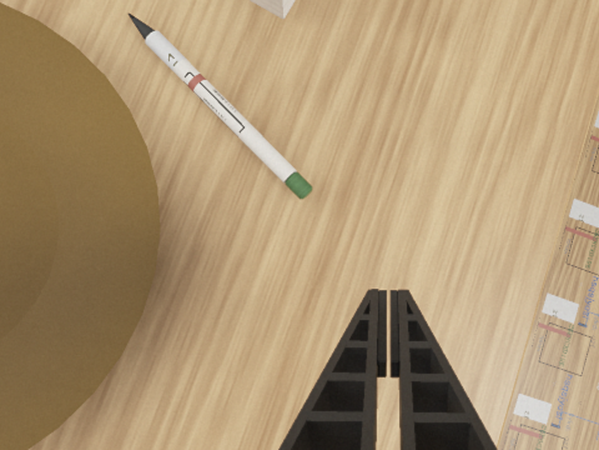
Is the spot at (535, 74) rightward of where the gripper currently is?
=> Yes
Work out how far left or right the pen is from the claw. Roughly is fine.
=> Left 0.08 meters
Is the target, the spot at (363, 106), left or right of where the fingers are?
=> Left
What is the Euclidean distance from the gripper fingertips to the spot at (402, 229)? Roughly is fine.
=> 0.11 meters
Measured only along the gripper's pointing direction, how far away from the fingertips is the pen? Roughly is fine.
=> 0.12 meters
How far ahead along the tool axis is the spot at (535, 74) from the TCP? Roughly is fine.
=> 0.17 meters
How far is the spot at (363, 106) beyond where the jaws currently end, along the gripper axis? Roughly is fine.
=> 0.14 meters
